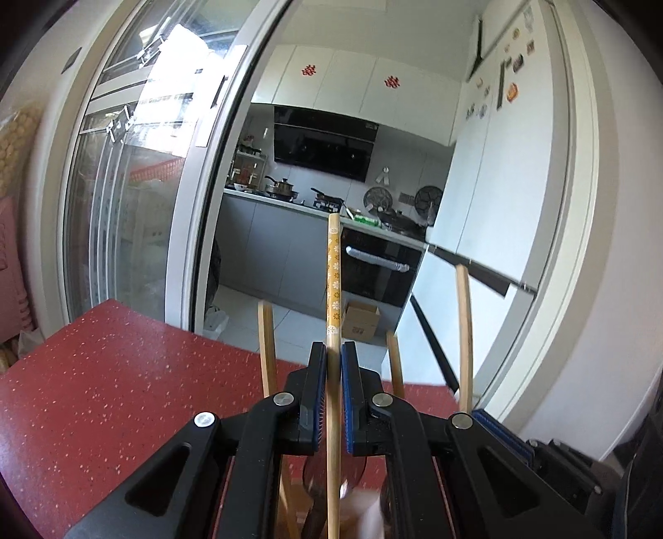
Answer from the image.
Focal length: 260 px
For this image, determine the depth of the patterned chopstick at pixel (334, 265). Answer in millimeters.
144
the depth at the spot at pixel (207, 138) (millimeters)?
351
How far is the spot at pixel (212, 219) from me, looking through this camera (millimeters)?
434
